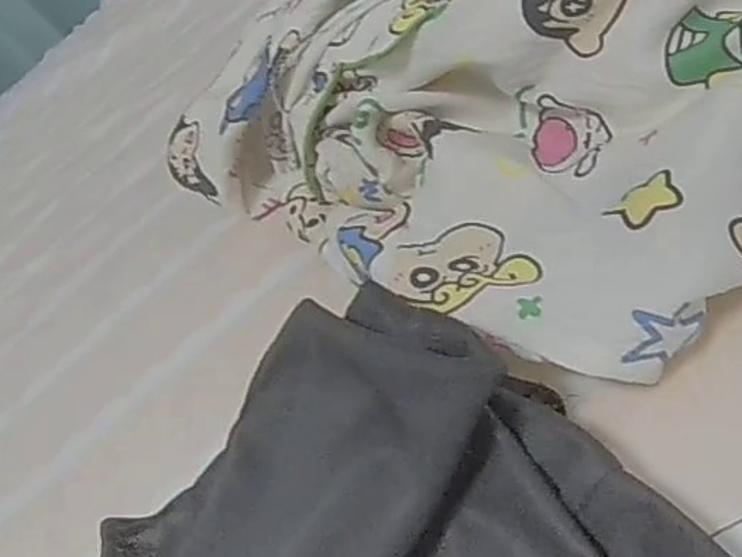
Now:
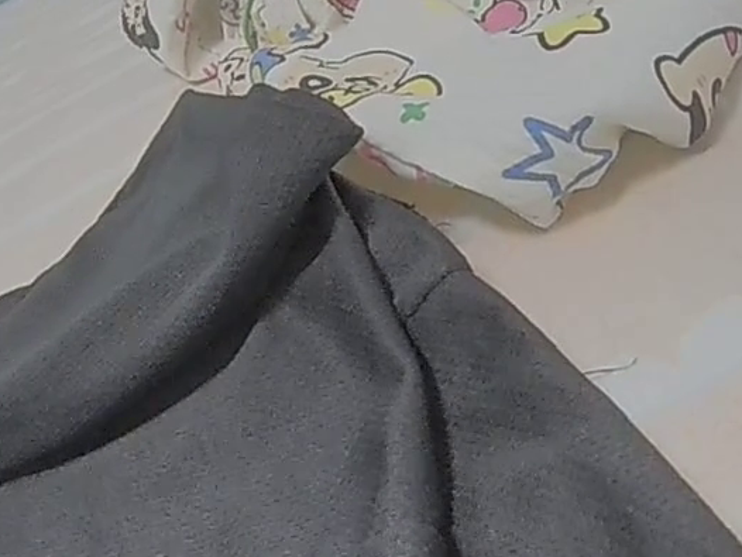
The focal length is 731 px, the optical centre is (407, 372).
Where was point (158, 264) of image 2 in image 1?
[349, 492]
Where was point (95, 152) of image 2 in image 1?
[182, 306]
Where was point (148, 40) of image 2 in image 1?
[203, 187]
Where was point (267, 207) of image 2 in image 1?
[448, 450]
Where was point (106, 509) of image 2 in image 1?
out of view
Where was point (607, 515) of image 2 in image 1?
out of view
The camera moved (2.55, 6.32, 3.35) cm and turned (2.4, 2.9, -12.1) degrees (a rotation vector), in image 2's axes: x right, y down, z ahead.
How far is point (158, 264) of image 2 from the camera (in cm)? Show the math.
Same point in image 1: (349, 492)
Lens distortion: too large to triangulate
Depth by eye ≈ 17.0 cm
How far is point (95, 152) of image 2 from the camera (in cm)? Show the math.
Same point in image 1: (182, 306)
Lens distortion: too large to triangulate
Depth by eye ≈ 33.9 cm
